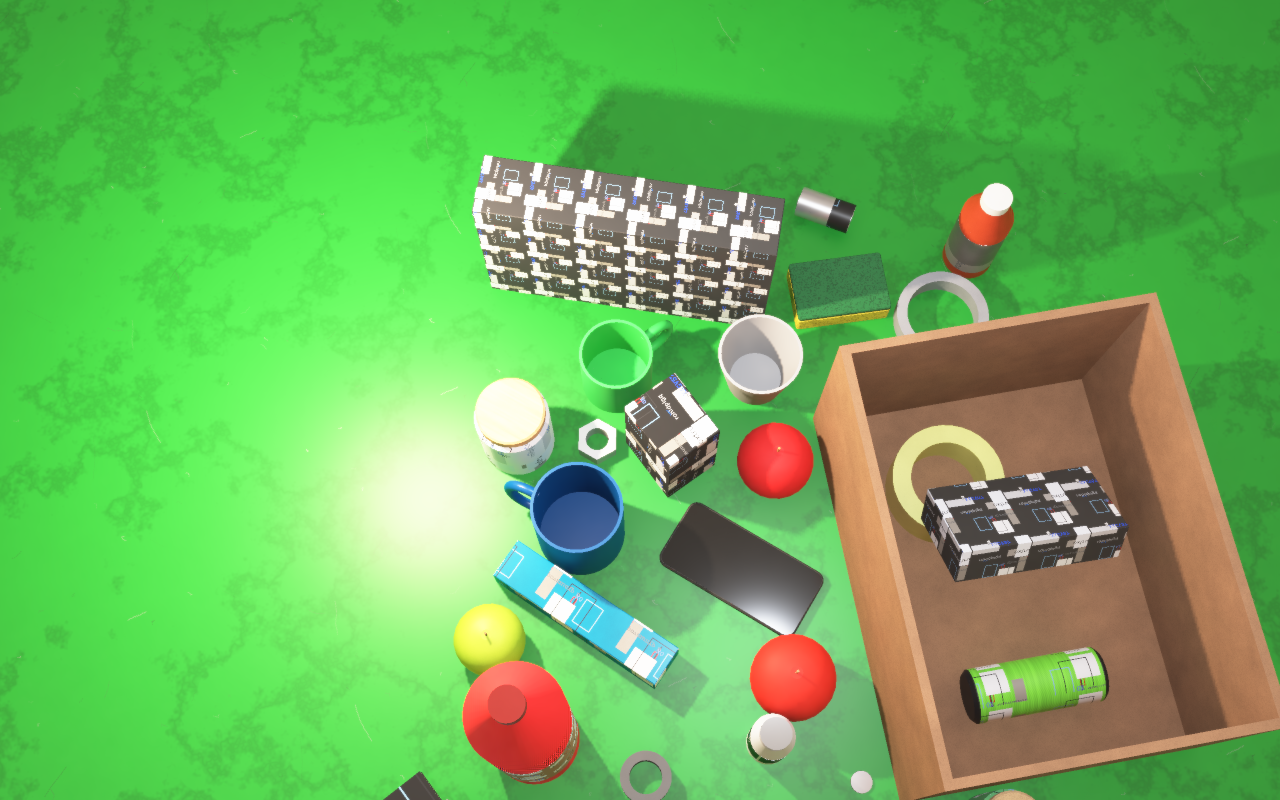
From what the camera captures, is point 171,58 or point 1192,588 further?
point 171,58

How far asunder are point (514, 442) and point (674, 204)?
279mm

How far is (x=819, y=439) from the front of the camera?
59.09 inches

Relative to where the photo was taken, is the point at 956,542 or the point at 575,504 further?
the point at 575,504

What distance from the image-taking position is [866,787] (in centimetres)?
139.9

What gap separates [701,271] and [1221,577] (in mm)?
560

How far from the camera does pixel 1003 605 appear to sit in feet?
4.769

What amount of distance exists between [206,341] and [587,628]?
52.5cm

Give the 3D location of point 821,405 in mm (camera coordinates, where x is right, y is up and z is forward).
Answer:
(184, -6, 1455)

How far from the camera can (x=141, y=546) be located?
1479mm

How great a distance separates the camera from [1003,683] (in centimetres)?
137.7

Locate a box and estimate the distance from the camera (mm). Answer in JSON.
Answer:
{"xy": [586, 614], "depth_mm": 1418}

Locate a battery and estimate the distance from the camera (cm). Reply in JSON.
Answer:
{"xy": [824, 209], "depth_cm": 156.1}

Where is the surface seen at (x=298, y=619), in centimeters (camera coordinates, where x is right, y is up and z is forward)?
(-34.7, -22.3, 145.4)

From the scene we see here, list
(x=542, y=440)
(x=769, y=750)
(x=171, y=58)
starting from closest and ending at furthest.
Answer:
(x=769, y=750)
(x=542, y=440)
(x=171, y=58)

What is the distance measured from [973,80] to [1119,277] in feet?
0.930

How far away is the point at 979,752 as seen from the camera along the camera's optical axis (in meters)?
1.408

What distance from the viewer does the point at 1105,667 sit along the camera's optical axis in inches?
54.51

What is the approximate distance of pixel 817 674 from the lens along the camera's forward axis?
136.2 cm
